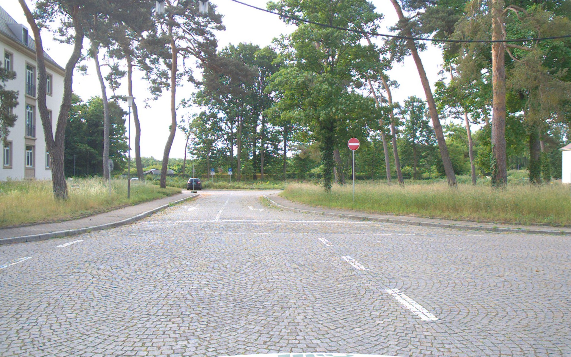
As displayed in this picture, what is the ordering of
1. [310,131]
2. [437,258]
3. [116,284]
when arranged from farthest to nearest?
1. [310,131]
2. [437,258]
3. [116,284]

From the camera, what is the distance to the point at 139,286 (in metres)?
6.77

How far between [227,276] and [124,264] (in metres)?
2.17

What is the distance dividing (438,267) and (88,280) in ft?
18.8

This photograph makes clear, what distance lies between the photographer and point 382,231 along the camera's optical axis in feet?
47.4

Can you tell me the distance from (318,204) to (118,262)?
17796 mm

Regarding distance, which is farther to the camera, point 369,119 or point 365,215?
point 369,119

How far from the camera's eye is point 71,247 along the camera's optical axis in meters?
10.6

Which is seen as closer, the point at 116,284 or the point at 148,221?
the point at 116,284

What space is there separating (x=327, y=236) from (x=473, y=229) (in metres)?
6.15

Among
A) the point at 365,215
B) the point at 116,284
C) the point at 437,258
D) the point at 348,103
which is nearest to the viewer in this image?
the point at 116,284

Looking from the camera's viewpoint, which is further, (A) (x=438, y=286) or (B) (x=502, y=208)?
(B) (x=502, y=208)

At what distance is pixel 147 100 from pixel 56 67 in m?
10.1

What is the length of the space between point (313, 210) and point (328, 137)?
6.60 metres

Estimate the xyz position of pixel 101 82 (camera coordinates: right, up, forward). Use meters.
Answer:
(-13.07, 6.16, 33.25)

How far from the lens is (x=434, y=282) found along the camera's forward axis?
23.4 feet

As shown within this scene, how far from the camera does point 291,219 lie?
59.5 ft

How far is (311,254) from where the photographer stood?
31.7 feet

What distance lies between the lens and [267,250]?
10143 millimetres

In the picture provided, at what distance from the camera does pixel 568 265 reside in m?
8.49

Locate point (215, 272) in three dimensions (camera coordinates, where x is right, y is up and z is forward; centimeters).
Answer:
(-119, -147, 767)

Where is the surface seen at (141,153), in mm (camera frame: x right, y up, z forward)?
(-15084, 2176, 48620)

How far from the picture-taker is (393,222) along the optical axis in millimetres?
18260
